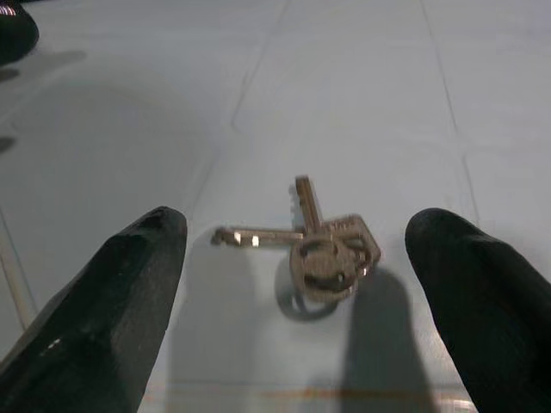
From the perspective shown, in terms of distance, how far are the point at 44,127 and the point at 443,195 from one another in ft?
0.591

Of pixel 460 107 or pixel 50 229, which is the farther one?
pixel 460 107

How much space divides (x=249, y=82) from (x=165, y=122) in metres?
0.054

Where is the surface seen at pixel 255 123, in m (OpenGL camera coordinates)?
(-0.009, 0.038, -0.167)

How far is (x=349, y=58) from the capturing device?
8.34 inches

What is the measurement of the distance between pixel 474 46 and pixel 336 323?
21.6cm

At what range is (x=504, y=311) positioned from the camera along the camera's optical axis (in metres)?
0.062

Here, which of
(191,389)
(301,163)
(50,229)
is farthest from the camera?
(301,163)

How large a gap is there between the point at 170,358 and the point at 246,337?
0.82 inches

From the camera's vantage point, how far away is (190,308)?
0.338 feet

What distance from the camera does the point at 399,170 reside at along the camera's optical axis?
0.470 feet

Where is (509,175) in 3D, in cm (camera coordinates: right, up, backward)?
(9.6, 1.2, -14.2)

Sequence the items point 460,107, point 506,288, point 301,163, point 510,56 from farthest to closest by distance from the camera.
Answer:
point 510,56, point 460,107, point 301,163, point 506,288

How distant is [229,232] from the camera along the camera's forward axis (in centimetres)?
12.0

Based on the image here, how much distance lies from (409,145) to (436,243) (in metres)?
0.081

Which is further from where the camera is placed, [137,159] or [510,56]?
[510,56]

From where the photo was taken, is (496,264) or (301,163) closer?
(496,264)

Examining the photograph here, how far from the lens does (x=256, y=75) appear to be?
7.80 inches

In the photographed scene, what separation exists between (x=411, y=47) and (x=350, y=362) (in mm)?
205

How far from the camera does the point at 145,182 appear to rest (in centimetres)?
14.0

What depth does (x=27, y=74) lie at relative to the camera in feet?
0.644

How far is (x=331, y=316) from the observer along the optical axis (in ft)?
0.331

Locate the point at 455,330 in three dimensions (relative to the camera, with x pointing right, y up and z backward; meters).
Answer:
(0.041, -0.029, -0.079)
